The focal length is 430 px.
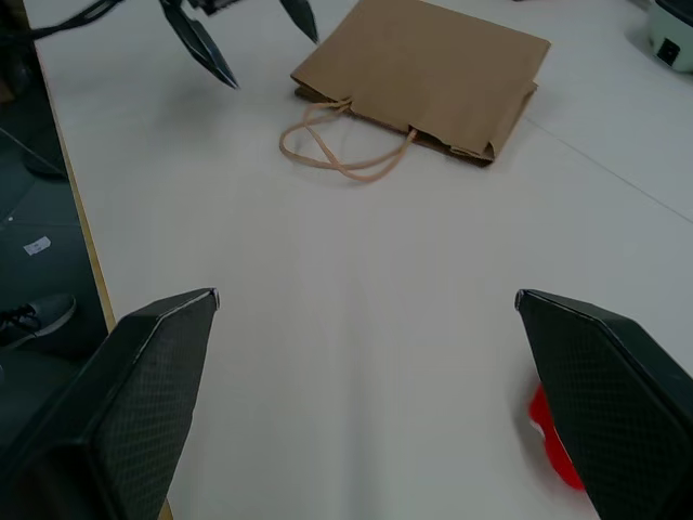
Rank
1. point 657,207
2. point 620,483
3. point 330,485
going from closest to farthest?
point 620,483, point 330,485, point 657,207

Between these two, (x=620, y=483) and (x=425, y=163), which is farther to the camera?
(x=425, y=163)

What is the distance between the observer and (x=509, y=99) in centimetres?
36.9

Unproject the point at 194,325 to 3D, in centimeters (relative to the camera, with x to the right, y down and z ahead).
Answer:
(-3.0, 1.3, 8.7)

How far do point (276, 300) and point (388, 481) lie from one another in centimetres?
11.9

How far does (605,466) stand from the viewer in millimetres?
68

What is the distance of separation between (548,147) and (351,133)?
0.564ft

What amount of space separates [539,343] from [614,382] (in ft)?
0.082

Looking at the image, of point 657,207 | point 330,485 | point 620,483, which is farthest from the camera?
point 657,207

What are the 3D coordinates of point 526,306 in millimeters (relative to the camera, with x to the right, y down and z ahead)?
(43, 11, 99)

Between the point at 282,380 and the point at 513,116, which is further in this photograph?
the point at 513,116

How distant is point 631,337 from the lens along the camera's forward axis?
6.8 cm

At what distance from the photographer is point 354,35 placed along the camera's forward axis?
1.320 feet

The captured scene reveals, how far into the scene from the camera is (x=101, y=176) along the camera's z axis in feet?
1.074

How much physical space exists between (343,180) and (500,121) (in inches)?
5.76

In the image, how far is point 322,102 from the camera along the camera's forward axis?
37.7 cm

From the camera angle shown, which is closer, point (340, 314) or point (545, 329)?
point (545, 329)

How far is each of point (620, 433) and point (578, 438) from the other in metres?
0.011

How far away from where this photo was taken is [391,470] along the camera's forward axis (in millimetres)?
208

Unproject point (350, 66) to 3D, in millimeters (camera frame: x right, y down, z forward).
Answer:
(9, -176, 388)

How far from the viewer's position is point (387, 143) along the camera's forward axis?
0.362m

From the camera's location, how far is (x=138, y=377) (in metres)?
0.063

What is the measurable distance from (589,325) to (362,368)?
177 millimetres
